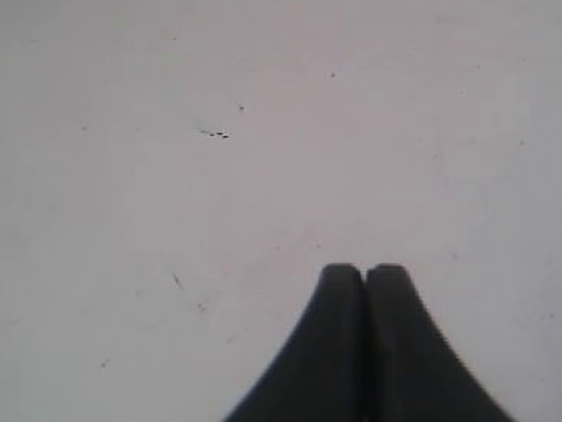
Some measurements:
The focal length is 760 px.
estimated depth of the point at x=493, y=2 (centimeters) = 29
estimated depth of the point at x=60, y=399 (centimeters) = 24
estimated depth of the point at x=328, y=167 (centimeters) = 26
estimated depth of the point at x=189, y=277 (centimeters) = 25
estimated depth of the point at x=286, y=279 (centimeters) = 24
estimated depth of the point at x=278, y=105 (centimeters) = 29
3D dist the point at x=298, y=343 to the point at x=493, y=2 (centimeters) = 23
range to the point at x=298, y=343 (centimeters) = 9
